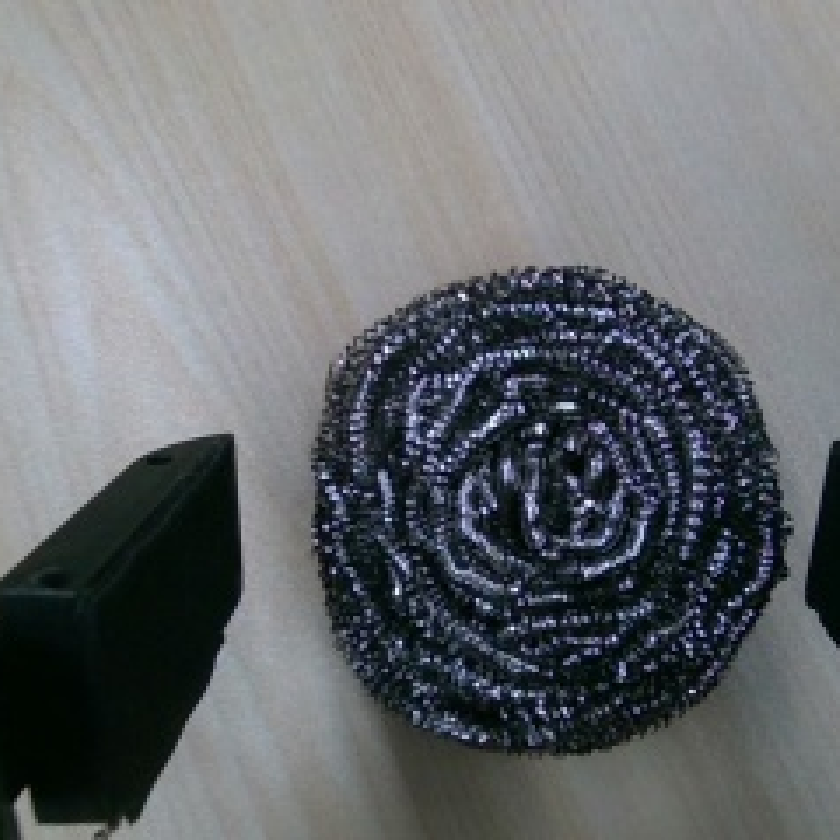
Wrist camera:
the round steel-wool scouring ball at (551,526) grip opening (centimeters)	5.6
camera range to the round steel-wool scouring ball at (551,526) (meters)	0.085
